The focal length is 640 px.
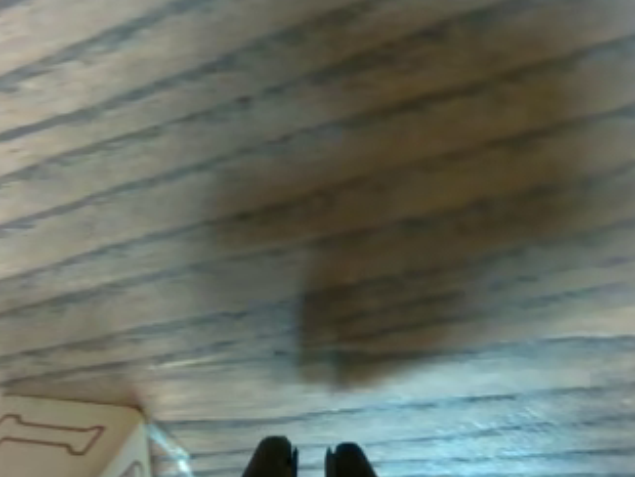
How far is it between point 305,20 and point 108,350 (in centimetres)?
6.7

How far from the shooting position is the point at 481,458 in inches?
4.31

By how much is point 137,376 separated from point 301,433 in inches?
1.24

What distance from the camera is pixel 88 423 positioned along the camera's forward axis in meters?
0.113

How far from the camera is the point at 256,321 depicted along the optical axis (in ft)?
0.354

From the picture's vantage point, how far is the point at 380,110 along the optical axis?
94 millimetres

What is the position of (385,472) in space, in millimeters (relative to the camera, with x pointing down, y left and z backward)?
(42, -12, -114)

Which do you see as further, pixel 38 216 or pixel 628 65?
pixel 38 216

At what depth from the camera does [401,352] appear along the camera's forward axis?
105mm

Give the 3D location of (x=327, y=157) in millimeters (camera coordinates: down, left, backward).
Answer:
(-12, -2, -97)

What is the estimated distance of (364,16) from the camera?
0.295ft

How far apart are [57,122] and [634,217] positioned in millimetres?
90

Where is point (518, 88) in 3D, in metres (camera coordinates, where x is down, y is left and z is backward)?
(-0.021, -0.029, -0.090)

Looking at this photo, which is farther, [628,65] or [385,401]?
[385,401]

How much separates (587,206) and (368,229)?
0.108ft

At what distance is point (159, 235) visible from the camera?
106 millimetres

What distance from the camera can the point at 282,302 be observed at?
0.348 ft

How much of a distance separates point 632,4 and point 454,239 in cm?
4.0

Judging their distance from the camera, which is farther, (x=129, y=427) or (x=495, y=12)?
(x=129, y=427)

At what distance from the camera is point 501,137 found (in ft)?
0.302

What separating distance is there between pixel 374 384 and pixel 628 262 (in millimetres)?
45
